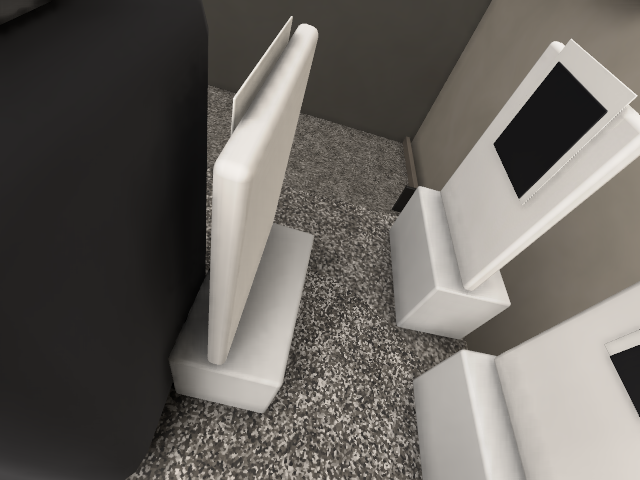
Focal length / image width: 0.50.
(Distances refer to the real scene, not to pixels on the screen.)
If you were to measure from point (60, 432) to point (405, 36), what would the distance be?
7.195 feet

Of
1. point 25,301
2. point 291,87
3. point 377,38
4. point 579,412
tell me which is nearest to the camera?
point 25,301

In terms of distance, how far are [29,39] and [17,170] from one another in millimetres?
51

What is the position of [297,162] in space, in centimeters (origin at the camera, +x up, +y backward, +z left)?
(45.0, -191.3, 13.1)

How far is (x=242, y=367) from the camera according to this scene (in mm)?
326

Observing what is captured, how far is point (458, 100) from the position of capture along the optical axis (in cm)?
181.0

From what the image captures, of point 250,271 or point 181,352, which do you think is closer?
point 250,271

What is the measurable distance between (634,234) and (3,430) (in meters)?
1.08

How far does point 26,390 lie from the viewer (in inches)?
4.68

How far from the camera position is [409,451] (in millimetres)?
435

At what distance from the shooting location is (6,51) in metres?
0.10

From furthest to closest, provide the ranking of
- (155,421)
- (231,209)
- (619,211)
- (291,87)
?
(619,211) > (155,421) > (291,87) > (231,209)

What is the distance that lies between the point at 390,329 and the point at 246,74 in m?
2.04

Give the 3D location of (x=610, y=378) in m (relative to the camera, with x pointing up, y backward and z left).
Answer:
(-0.114, -0.270, -0.238)

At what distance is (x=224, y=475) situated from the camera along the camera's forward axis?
0.37 meters

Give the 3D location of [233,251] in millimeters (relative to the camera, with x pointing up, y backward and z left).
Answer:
(-6, -178, 47)

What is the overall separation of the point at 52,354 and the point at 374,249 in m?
0.56

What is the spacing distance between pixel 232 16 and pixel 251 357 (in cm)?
209.4

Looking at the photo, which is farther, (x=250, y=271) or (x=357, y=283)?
(x=357, y=283)

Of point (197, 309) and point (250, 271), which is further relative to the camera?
point (197, 309)

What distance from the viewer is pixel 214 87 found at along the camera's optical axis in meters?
2.17

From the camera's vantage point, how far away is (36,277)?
0.342ft

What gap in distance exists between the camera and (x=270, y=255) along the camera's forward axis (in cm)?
41.8
